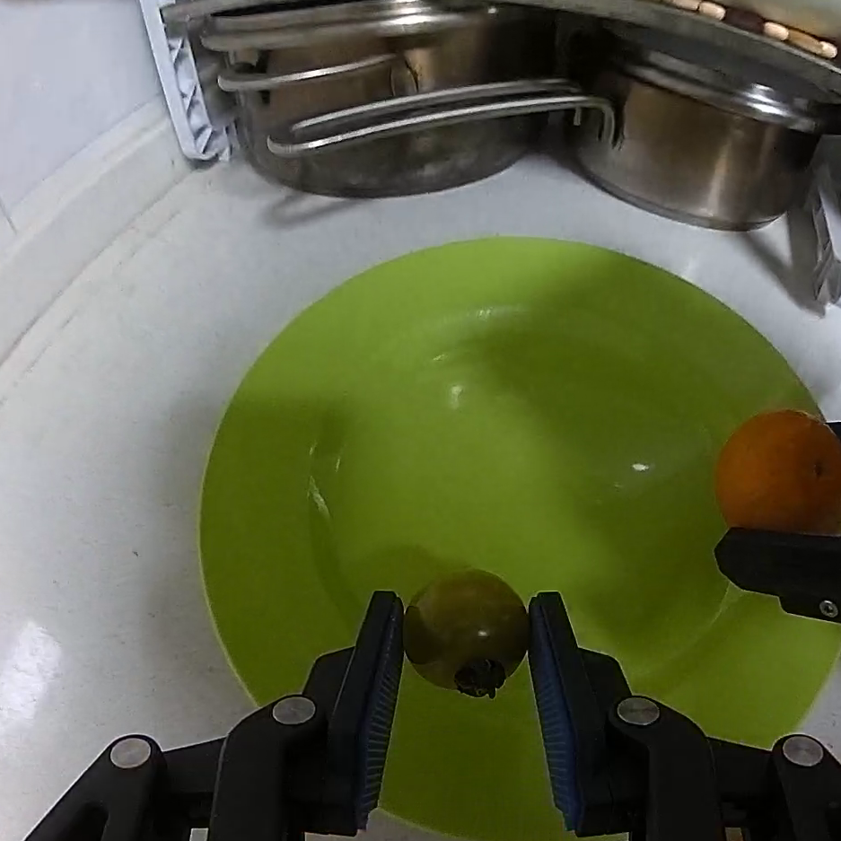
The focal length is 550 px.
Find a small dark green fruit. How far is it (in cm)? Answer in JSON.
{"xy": [466, 637], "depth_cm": 10.8}
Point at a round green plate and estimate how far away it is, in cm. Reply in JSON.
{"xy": [471, 360], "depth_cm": 20.8}
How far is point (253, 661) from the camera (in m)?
0.138
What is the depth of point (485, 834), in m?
0.116
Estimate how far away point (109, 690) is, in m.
0.148
